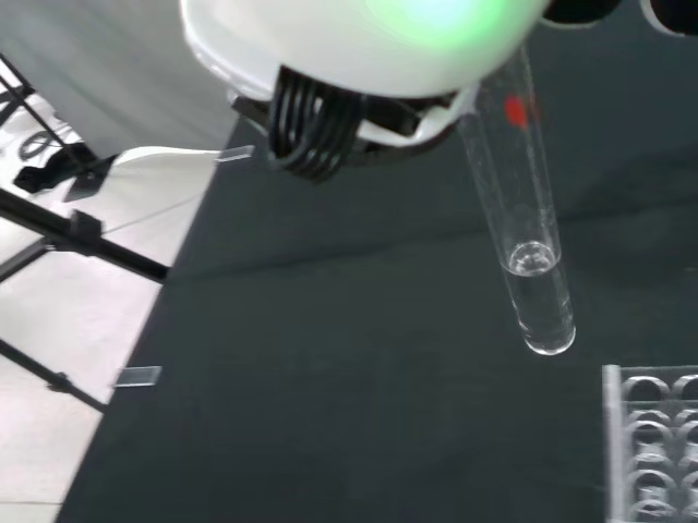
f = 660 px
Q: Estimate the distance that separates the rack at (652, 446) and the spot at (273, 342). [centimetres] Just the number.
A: 29
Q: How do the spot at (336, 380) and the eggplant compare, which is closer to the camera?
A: No eggplant in view.
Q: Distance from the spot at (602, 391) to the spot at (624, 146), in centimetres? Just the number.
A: 22
